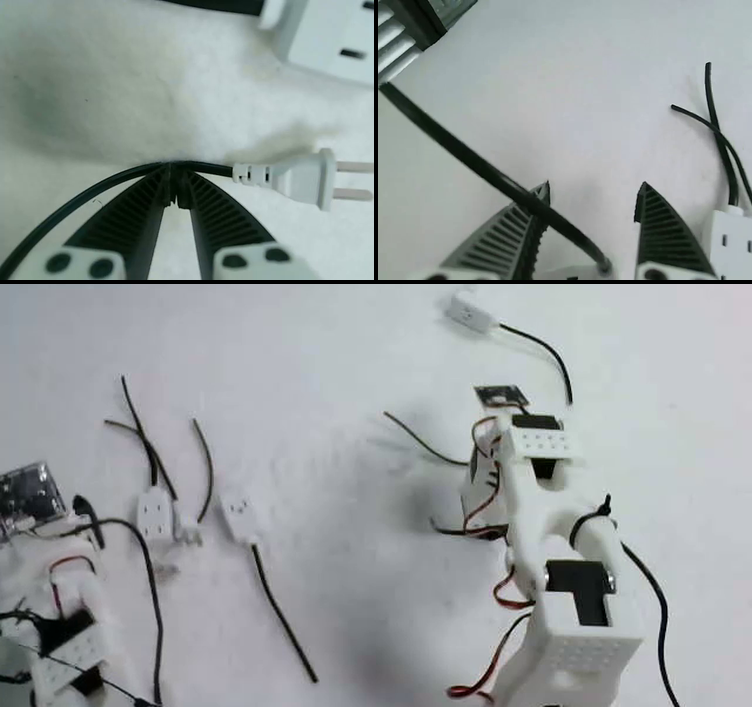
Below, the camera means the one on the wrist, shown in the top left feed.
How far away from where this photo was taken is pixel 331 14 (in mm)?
92

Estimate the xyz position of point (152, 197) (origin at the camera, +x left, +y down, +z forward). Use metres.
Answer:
(0.016, 0.024, 0.109)

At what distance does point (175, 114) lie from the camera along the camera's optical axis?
0.437 ft

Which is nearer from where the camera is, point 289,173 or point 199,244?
point 199,244

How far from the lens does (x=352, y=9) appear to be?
90mm

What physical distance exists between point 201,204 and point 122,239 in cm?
3.3

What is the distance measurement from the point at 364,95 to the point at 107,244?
13.0 centimetres

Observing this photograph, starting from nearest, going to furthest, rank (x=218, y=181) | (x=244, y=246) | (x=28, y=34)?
(x=244, y=246), (x=28, y=34), (x=218, y=181)

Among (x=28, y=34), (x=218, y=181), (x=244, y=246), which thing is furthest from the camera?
(x=218, y=181)

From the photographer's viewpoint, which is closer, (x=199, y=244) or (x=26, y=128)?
(x=199, y=244)

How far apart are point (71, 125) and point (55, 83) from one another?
23mm

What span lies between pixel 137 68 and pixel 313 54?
0.074 meters

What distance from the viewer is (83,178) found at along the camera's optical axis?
15.2 centimetres

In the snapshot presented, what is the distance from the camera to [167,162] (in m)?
0.146

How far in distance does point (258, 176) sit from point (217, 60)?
6.1 centimetres

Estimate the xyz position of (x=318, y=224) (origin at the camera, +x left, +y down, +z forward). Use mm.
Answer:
(-78, 52, 165)

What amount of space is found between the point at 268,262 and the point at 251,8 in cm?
9.1

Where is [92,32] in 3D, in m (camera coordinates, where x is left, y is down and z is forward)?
(0.043, -0.046, 0.113)

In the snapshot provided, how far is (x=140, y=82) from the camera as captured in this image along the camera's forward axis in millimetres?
125

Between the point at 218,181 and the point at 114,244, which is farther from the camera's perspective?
the point at 218,181

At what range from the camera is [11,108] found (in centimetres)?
13.3

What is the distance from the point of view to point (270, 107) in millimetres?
131

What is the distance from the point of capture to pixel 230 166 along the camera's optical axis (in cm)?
14.8
